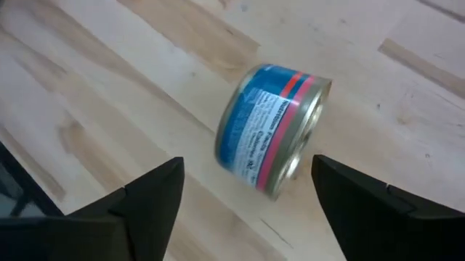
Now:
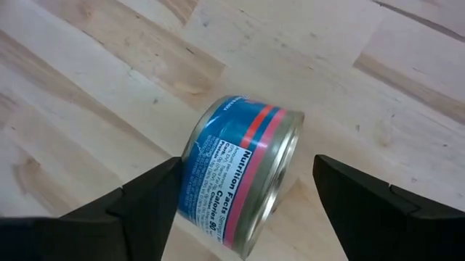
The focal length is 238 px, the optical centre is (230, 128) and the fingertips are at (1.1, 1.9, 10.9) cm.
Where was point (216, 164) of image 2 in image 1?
[259, 109]
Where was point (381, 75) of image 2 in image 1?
[403, 59]
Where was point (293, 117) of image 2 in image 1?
[322, 82]
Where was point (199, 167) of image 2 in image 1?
[243, 112]
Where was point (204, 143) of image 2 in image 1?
[249, 93]
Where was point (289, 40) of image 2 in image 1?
[320, 25]
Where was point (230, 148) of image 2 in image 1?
[271, 97]
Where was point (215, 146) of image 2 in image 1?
[258, 96]
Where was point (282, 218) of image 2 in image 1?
[304, 186]
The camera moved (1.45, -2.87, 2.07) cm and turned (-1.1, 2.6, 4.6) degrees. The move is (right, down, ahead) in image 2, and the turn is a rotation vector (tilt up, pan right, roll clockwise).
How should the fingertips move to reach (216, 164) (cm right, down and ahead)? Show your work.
Same point in image 1: (259, 109)
Lens distortion: small
Without the rotation = (259, 109) rotated by (1.1, -2.6, -4.6) degrees = (246, 103)
Disparity in y = 103 - 164 = -61 px
Pixels from centre = 103 - 128 = -25 px
Depth = (focal length * move down - pixels from centre * move ahead) / disparity = (238 * (-2.87) - (-25) * 2.07) / (-61) = (-683.06 - (-51.75)) / (-61) = -631.31 / (-61) = 10.3 cm
Right of the camera = (x - centre x) * depth / focal length = (216 - 230) * 10.3 / 238 = -0.6 cm
Down from the camera = (y - centre y) * depth / focal length = (164 - 128) * 10.3 / 238 = 1.6 cm
From the fingertips = (right, down, depth) - fingertips = (-0.6, 1.6, 10.3) - (1.1, 1.9, 10.9) = (-1.7, -0.3, -0.6) cm
If I closed now, would that point be between the fingertips? yes
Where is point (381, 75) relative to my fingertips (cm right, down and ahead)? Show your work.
Same point in image 1: (403, 59)
Lens distortion: small
Without the rotation = (403, 59) rotated by (1.1, -2.6, -4.6) degrees = (382, 43)
Disparity in y = 43 - 75 = -32 px
Pixels from centre = 43 - 128 = -85 px
Depth = (focal length * move down - pixels from centre * move ahead) / disparity = (238 * (-2.87) - (-85) * 2.07) / (-32) = (-683.06 - (-175.95)) / (-32) = -507.11 / (-32) = 15.8 cm
Right of the camera = (x - centre x) * depth / focal length = (381 - 230) * 15.8 / 238 = 10.0 cm
Down from the camera = (y - centre y) * depth / focal length = (75 - 128) * 15.8 / 238 = -3.5 cm
From the fingertips = (right, down, depth) - fingertips = (10.0, -3.5, 15.8) - (1.1, 1.9, 10.9) = (8.9, -5.4, 4.9) cm
If I closed now, would that point be between the fingertips? no
